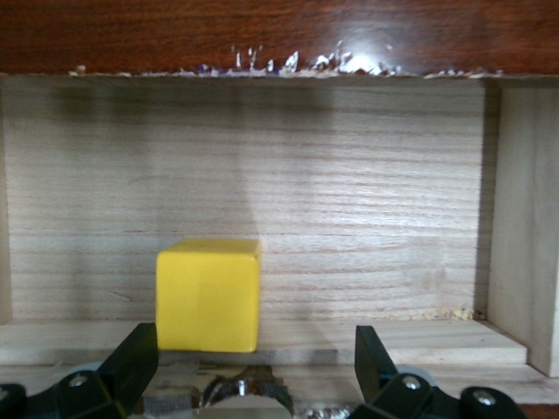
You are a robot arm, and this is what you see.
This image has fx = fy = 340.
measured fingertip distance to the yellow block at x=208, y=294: 31 mm.
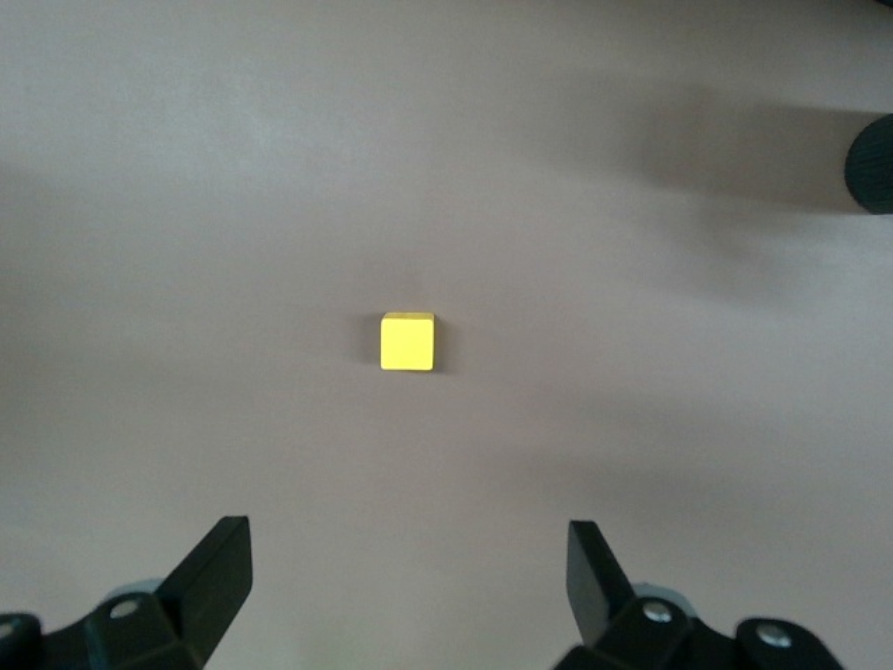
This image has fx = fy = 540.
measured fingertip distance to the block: 354 mm.
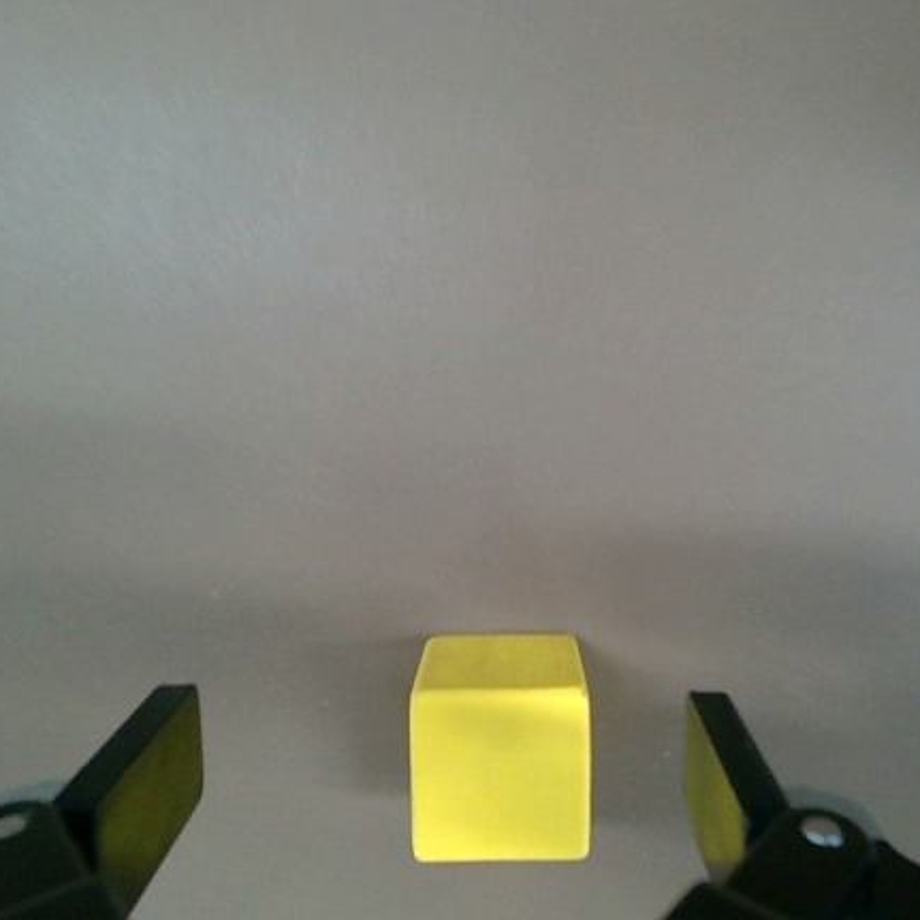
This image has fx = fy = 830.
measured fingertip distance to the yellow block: 75 mm.
